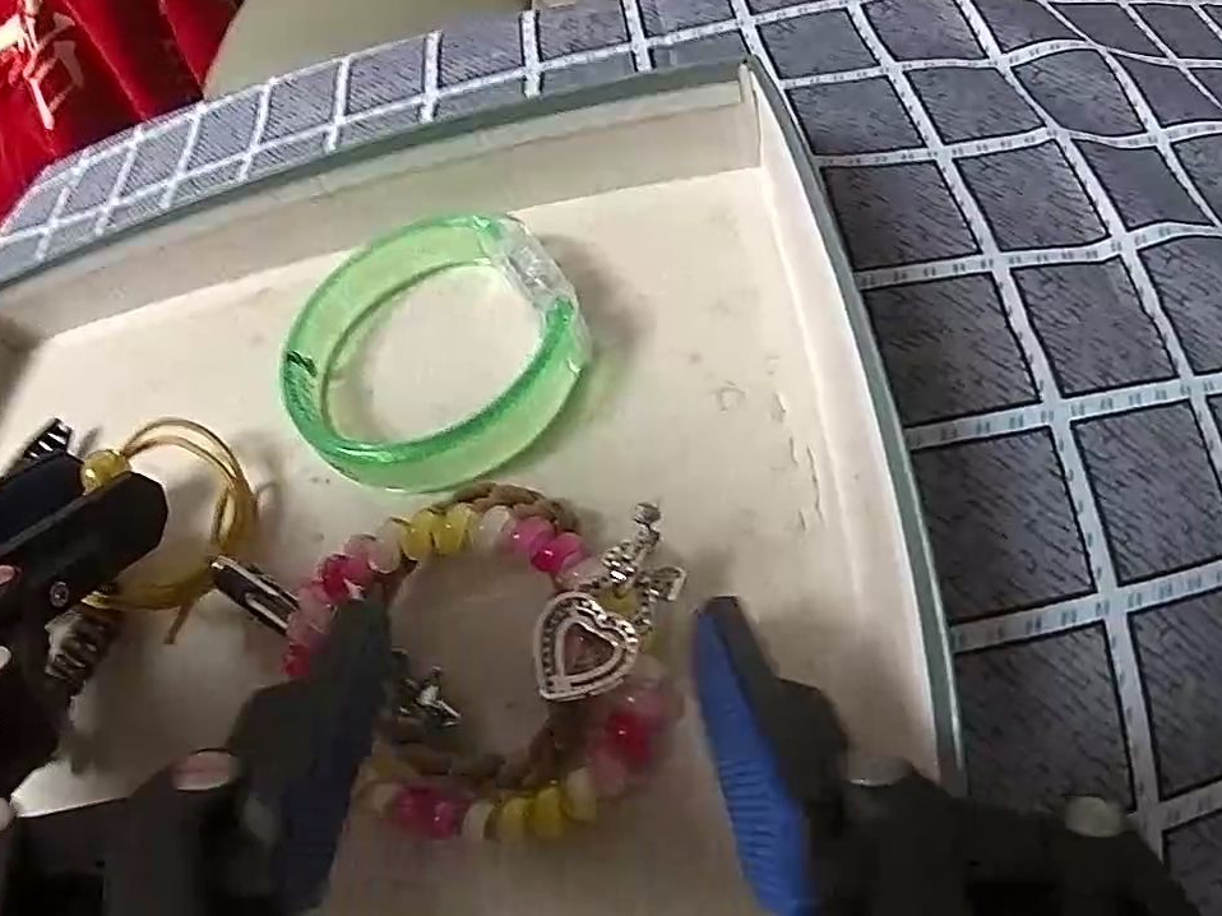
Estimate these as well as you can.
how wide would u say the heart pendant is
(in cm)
About 1.8 cm across.

